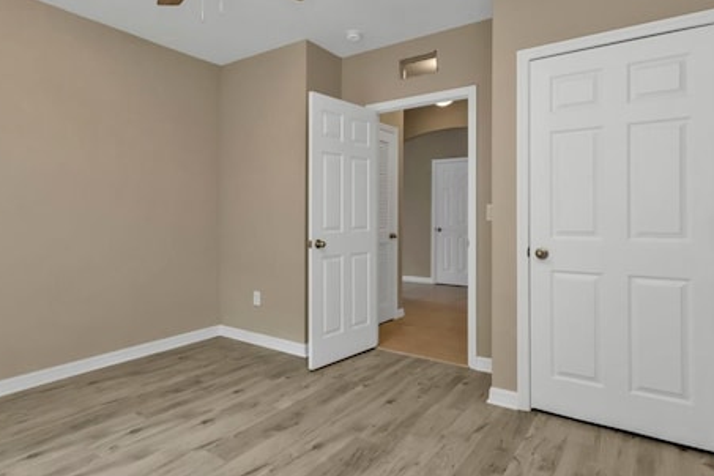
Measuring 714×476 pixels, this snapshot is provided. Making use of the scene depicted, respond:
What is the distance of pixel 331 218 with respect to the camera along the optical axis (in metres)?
3.57

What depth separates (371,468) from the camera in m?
2.19

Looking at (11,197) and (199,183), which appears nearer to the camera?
(11,197)

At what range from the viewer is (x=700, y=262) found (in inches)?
95.4

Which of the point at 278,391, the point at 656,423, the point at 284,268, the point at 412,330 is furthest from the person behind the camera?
the point at 412,330

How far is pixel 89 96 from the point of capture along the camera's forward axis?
3120 millimetres

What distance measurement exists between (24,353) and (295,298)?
2000 millimetres

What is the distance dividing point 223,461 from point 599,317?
2125 millimetres

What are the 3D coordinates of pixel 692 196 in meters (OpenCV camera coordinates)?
(1.63, -0.22, 2.41)

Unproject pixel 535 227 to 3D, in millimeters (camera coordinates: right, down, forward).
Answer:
(1033, -72, 2796)

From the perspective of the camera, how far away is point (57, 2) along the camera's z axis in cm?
280

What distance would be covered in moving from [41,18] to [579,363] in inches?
161

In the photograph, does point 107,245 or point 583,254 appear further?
point 107,245

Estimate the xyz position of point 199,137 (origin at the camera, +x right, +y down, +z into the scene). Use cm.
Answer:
(-151, -95, 404)

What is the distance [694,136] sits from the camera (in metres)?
2.39

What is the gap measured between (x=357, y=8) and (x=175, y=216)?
2.31 meters

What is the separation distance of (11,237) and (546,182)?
3415 mm

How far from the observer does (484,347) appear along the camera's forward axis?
11.7 ft

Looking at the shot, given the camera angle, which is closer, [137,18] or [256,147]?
[137,18]

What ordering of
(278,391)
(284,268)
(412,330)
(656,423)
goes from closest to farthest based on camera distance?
(656,423) → (278,391) → (284,268) → (412,330)

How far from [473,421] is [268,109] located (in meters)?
2.89

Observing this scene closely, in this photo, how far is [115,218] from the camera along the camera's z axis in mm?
3372

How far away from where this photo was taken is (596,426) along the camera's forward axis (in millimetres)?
2704
